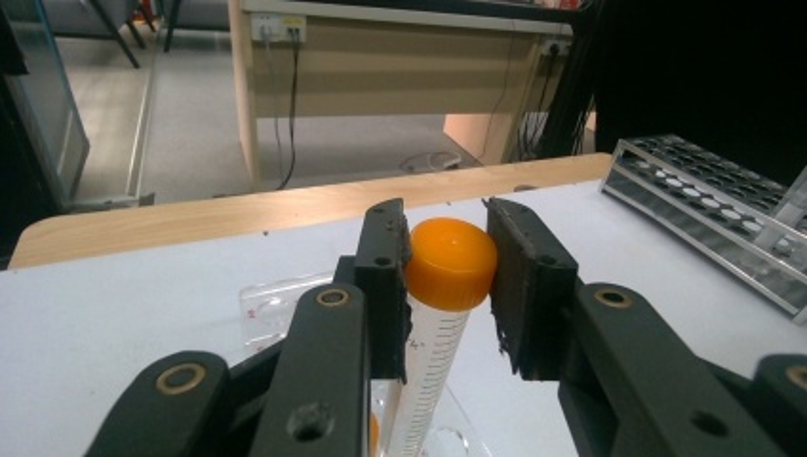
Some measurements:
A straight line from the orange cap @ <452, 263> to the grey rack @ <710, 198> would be 479 mm long.
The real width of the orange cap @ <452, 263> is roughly 20 mm.
